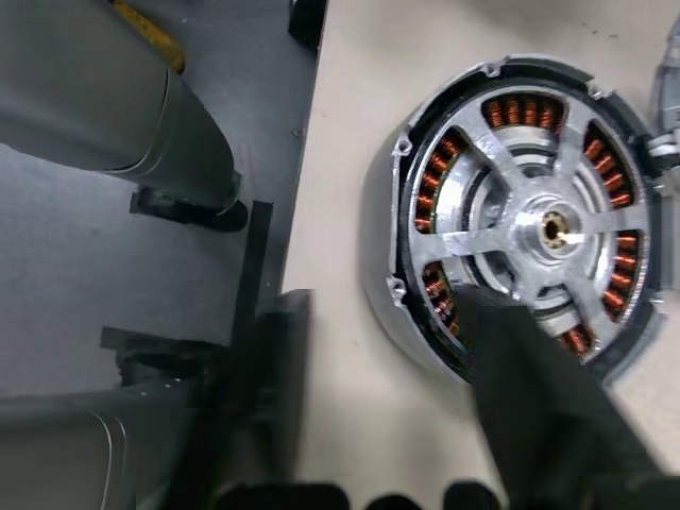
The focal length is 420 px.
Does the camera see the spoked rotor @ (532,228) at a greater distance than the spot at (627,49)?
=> no
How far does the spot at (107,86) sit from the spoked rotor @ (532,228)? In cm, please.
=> about 22.5 centimeters
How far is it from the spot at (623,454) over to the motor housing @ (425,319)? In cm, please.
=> about 6.0 centimeters
